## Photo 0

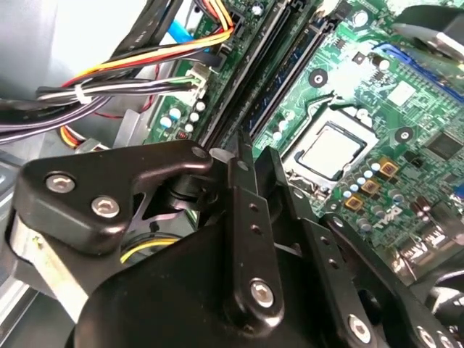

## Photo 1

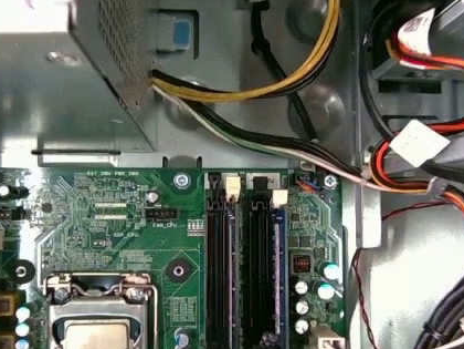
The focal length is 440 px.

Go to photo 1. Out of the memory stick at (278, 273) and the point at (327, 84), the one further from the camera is the point at (327, 84).
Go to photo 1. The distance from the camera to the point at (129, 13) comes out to 13.5 cm.
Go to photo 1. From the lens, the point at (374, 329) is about 22.8 cm away.
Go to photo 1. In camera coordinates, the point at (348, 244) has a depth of 22.5 cm.
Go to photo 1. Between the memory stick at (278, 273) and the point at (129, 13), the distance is 12.2 cm.
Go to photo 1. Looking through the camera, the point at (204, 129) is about 22.5 cm away.
